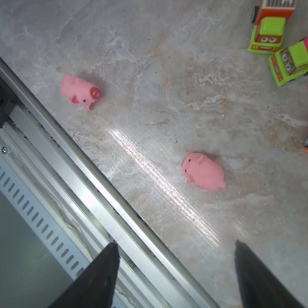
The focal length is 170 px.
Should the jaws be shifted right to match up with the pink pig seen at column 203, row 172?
Yep.
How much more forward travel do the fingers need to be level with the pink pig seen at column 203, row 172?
8.7 centimeters.
